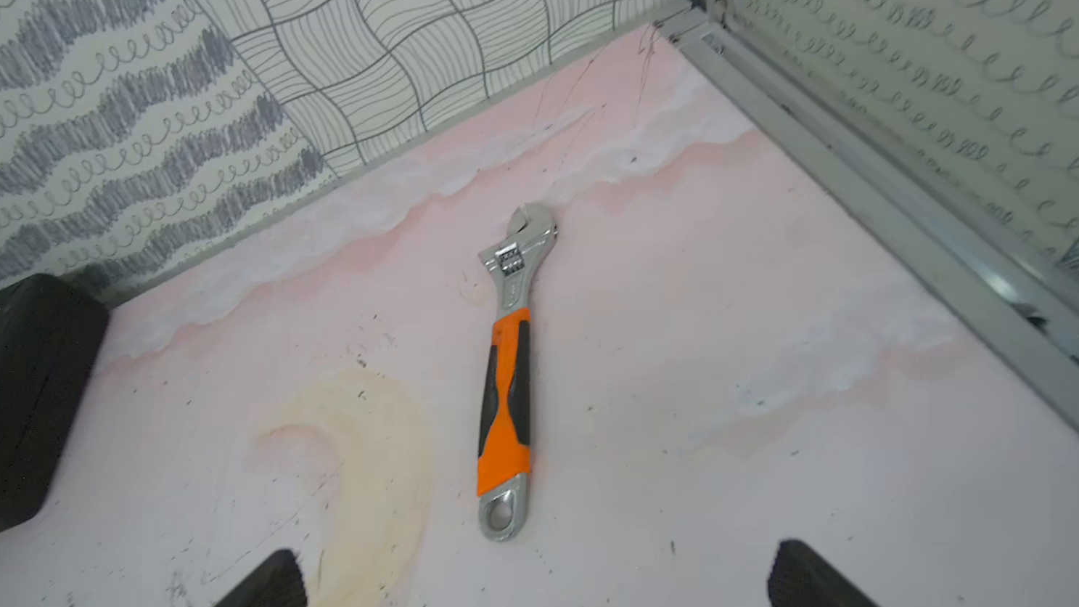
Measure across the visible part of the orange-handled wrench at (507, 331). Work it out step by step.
Actual span: about 19.8 cm
Edges: (486, 535), (521, 207)
Apparent span = sqrt((521 - 486)^2 + (535 - 207)^2) = 330 px
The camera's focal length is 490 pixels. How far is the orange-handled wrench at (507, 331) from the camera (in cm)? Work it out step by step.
Depth = focal length * actual span / apparent span = 490 * 19.8 / 330 = 29.4 cm
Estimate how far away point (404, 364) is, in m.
0.321
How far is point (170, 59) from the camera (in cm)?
37.8
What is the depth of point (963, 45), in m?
0.276
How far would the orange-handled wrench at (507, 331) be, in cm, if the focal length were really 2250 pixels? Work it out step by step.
Depth = focal length * actual span / apparent span = 2250 * 19.8 / 330 = 135.0 cm
